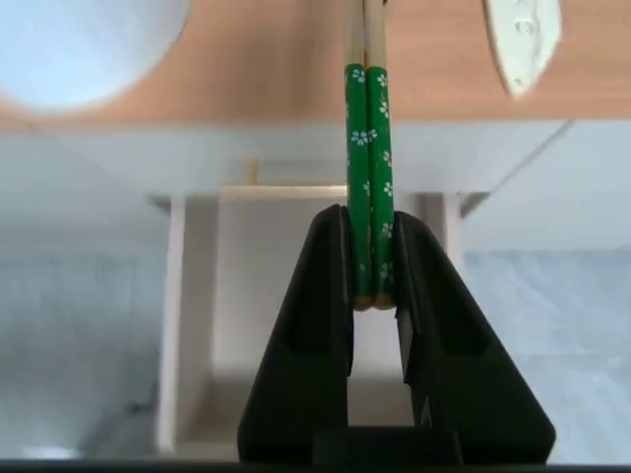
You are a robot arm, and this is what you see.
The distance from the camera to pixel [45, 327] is 1.047 metres.
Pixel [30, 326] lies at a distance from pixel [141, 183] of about 0.799 metres.
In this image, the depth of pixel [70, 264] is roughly 1.066 metres.
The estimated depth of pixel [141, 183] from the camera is 0.478 metres.
